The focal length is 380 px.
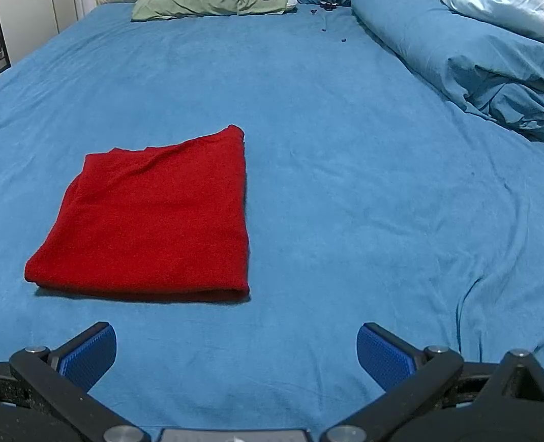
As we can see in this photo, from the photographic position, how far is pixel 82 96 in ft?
2.337

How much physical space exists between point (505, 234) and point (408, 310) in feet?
0.685

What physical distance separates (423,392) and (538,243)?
1.542 feet

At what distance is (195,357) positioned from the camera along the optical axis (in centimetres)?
28.8

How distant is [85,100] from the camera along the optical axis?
69.1 cm

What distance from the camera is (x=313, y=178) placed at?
1.628 feet

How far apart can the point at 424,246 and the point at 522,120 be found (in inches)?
18.90

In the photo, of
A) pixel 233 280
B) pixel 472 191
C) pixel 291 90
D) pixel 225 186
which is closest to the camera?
pixel 233 280

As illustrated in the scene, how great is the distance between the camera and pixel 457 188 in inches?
19.66

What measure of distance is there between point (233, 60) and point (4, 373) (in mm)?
912

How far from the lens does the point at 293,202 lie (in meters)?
0.455

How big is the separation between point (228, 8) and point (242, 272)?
1.293 m

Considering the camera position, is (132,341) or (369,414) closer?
(369,414)

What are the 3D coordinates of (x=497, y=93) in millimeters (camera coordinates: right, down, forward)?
(459, -259, 633)

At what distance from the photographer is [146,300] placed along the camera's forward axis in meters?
0.327

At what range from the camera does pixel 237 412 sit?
256mm

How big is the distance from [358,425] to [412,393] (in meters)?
0.017

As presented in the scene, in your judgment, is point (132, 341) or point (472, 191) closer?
point (132, 341)

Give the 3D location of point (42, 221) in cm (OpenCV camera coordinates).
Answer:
(-28.4, -0.4, 40.7)

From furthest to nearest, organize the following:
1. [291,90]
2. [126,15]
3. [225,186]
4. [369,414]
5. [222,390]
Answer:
[126,15], [291,90], [225,186], [222,390], [369,414]

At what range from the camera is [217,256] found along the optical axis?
34.1 centimetres

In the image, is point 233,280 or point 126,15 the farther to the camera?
point 126,15

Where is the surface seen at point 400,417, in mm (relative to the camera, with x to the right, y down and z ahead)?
(26, 37, 63)
